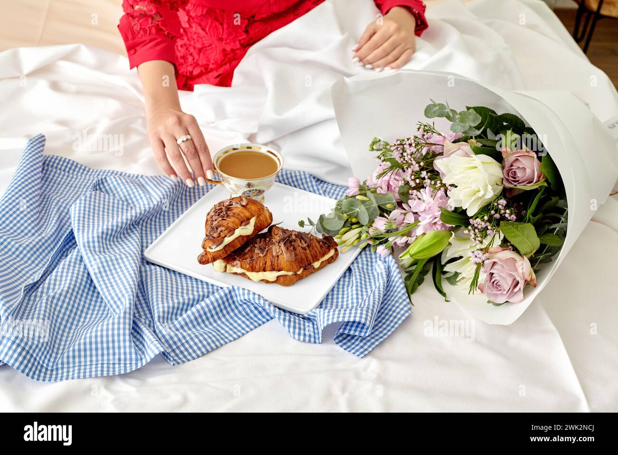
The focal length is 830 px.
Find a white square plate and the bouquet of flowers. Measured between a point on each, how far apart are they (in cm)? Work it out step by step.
White square plate: pixel (283, 212), depth ≈ 114.4 cm
Bouquet of flowers: pixel (458, 204), depth ≈ 98.7 cm
Offset in the image plane ≈ 21.3 cm
Depth offset = 114.4 − 98.7 = 15.7 cm
Straight-line distance = √(offset in the image plane² + depth offset²) = √(21.3² + 15.7²) = 26.5 cm
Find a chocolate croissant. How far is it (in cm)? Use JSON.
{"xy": [280, 257], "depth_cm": 99.5}
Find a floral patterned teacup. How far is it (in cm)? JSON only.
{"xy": [244, 183], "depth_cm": 110.8}
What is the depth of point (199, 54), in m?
1.420
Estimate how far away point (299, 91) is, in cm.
125.6
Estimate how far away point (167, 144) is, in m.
1.165
